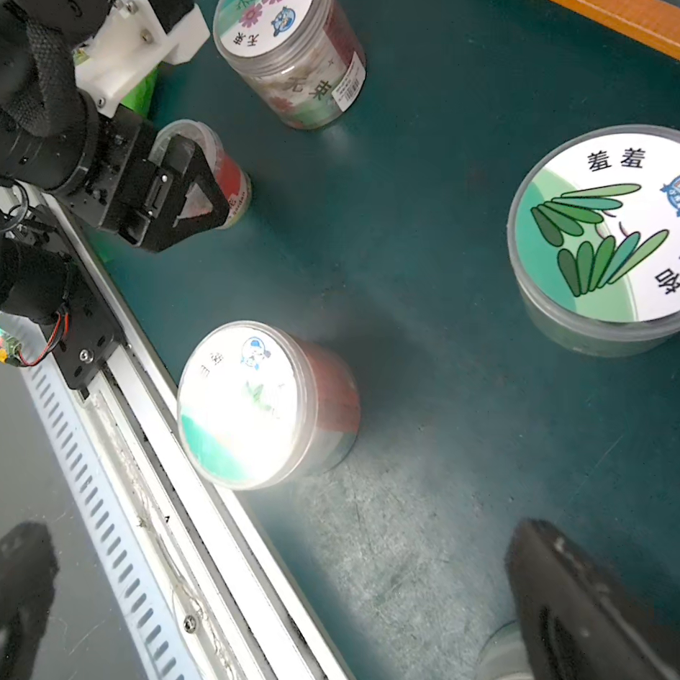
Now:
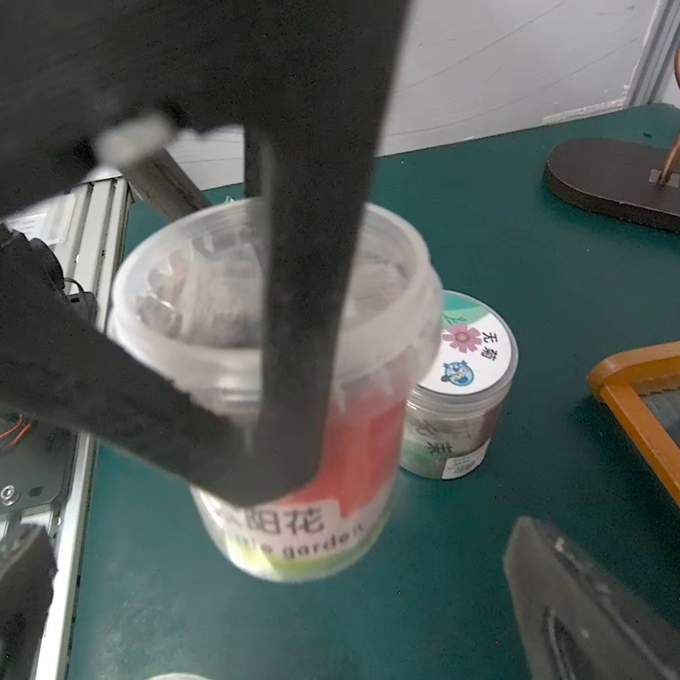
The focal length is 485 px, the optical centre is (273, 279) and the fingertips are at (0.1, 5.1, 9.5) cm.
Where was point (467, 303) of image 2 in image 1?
out of view
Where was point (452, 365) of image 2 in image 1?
[277, 18]
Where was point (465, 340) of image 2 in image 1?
out of view
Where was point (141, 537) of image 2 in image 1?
[181, 307]
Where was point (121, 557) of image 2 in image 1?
[177, 327]
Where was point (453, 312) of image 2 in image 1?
out of view
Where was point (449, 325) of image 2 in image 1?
out of view
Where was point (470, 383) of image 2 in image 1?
[295, 19]
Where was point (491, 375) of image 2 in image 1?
out of view
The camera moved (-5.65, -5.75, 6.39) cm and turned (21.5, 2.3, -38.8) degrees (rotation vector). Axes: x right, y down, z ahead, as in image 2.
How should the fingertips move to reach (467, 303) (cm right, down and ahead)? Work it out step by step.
Match in image 1: out of view, so can't triangulate
Estimated depth ~ 32.6 cm
Right of the camera = (x - centre x) * depth / focal length = (467 - 273) * 32.6 / 485 = 13.0 cm
Down from the camera = (y - centre y) * depth / focal length = (303 - 279) * 32.6 / 485 = 1.6 cm
From the fingertips = (right, down, depth) - fingertips = (13.0, 1.6, 32.6) - (0.1, 5.1, 9.5) = (12.9, -3.5, 23.1) cm
If I closed now, would that point be between the fingertips? no
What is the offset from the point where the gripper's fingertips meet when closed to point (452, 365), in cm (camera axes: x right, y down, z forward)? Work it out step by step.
Match in image 1: (277, 18)
Lens distortion: small, but non-square pixels can throw off triangulation
Estimated depth ~ 29.0 cm
Right of the camera ~ 10.7 cm
Down from the camera ~ 4.8 cm
From the fingertips = (right, down, depth) - fingertips = (10.7, 4.8, 29.0) - (0.1, 5.1, 9.5) = (10.6, -0.3, 19.5) cm
If I closed now, would that point be between the fingertips? no
